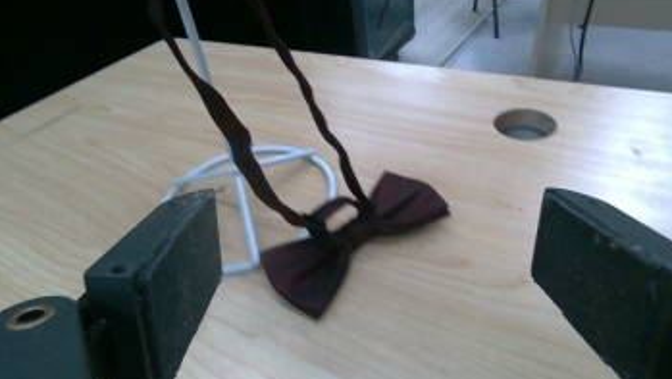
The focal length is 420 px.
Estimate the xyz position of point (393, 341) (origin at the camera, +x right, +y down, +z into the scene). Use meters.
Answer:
(0.030, 0.078, 0.214)

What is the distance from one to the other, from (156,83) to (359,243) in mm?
384

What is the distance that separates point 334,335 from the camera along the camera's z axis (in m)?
0.22

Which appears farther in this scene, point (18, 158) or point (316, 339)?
point (18, 158)

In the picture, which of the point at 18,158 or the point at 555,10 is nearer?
the point at 18,158

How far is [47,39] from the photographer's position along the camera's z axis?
824mm

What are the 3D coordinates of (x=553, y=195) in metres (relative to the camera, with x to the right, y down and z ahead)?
(0.048, 0.001, 0.091)

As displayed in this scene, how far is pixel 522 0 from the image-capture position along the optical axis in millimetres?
2386

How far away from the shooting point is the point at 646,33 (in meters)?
1.93

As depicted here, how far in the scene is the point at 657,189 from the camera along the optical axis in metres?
0.27

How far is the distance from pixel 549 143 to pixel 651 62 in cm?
188.7

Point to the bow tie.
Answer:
(351,241)

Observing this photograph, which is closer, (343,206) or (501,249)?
(501,249)

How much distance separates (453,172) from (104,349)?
0.28 metres

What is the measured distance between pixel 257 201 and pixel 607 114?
293mm

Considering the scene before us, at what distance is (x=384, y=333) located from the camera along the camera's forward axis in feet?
0.72

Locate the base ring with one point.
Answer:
(293, 154)

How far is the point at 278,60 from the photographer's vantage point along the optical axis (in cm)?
51.7

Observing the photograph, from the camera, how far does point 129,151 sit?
0.40 m
